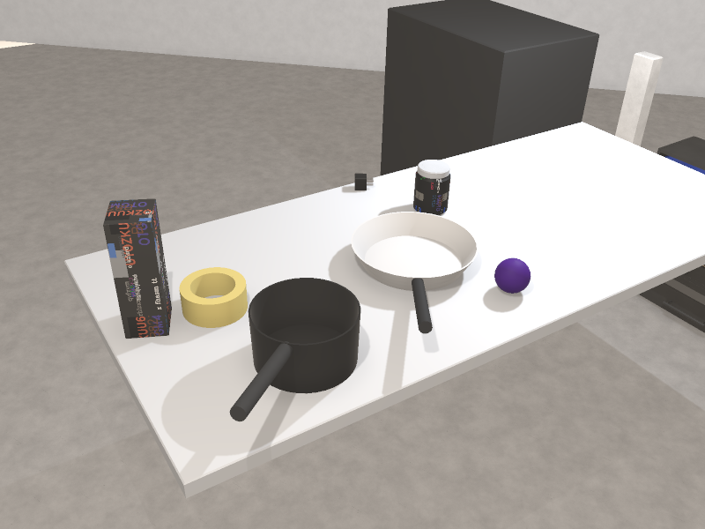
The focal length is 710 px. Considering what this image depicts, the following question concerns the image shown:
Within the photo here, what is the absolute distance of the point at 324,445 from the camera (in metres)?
1.935

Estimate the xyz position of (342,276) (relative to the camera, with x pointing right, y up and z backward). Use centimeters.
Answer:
(-1.9, -2.2, -131.8)

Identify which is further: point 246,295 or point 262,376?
point 246,295

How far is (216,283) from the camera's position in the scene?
1245 mm

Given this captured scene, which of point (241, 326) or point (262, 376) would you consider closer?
point (262, 376)

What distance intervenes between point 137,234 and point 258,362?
26.3 centimetres

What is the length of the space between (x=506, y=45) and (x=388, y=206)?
0.855 m

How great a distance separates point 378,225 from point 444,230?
0.436 ft

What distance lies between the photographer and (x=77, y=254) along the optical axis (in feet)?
8.917

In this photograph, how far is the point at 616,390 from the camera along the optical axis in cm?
214.3

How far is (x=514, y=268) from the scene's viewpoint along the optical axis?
1245 mm

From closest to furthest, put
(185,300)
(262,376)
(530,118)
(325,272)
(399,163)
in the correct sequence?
(262,376) < (185,300) < (325,272) < (530,118) < (399,163)

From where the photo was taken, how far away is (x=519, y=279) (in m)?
1.243

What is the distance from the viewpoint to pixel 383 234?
1424mm

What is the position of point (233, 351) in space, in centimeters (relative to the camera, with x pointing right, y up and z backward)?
(-19.0, -13.9, -113.2)

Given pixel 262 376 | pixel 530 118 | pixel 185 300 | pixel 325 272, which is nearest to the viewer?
pixel 262 376

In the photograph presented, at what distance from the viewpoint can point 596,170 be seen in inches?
67.94

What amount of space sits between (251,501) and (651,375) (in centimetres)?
128.3

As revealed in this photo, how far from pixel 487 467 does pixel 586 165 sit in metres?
0.825

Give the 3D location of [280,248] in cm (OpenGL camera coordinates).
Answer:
(-14.2, 3.2, -139.7)

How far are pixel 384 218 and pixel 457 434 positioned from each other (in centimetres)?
82.6

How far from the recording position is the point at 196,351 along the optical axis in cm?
113.0

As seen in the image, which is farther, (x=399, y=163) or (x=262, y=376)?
(x=399, y=163)
